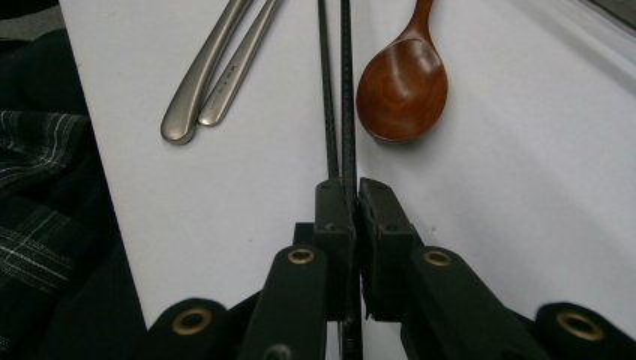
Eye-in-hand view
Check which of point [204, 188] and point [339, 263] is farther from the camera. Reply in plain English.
Farther: point [204, 188]

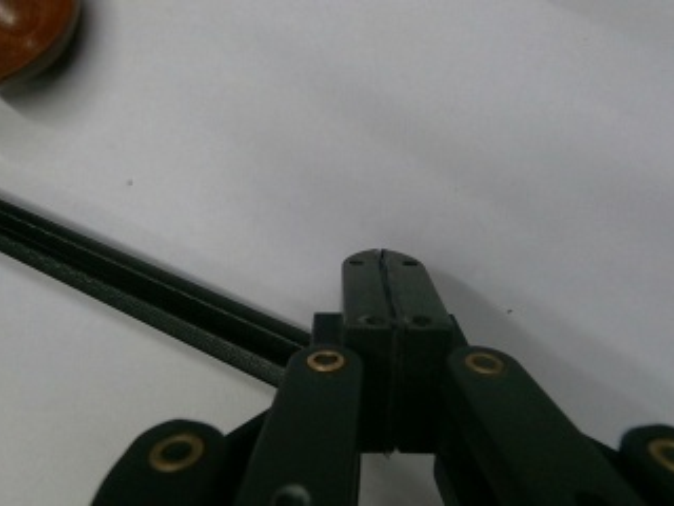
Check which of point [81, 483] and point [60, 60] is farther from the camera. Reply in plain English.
Farther: point [60, 60]

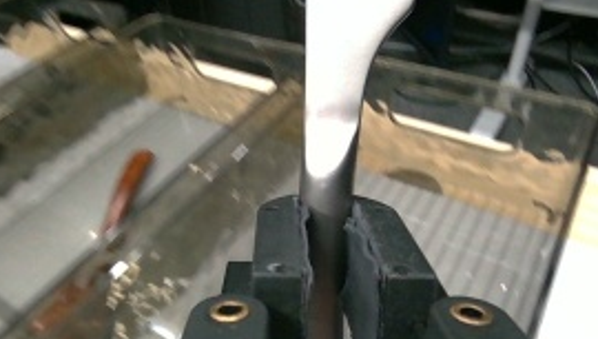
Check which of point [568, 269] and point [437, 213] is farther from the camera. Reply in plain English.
Farther: point [437, 213]

